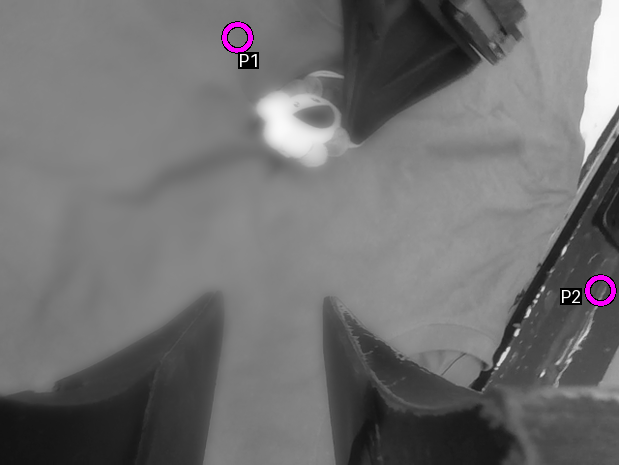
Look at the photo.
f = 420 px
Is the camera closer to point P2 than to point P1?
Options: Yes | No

No

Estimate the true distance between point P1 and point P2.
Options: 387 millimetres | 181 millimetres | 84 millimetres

387 millimetres

